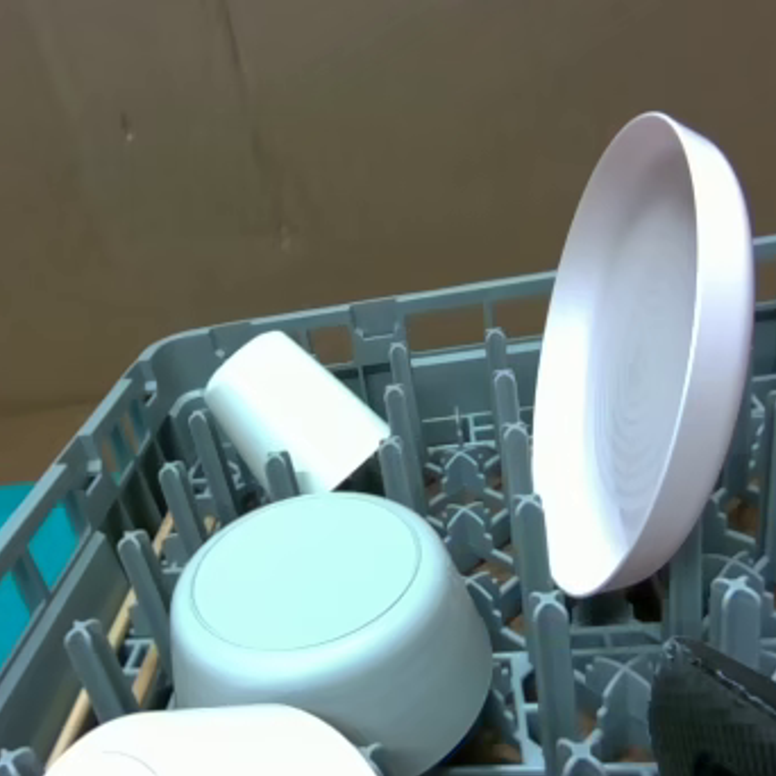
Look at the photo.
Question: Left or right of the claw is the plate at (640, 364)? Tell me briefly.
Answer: Right, I think.

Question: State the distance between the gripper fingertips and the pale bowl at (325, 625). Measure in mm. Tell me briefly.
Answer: Roughly 131 millimetres.

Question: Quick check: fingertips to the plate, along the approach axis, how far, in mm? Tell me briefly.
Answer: 204 millimetres or so.

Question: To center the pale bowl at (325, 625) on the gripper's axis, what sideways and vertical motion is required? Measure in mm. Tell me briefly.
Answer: You'd move 8 millimetres to the right and 81 millimetres down.

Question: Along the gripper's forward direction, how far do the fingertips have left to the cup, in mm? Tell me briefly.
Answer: The cup is 265 millimetres ahead.

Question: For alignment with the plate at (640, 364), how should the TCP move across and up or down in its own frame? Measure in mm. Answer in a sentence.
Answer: The gripper should go 137 millimetres to the right and 36 millimetres down.

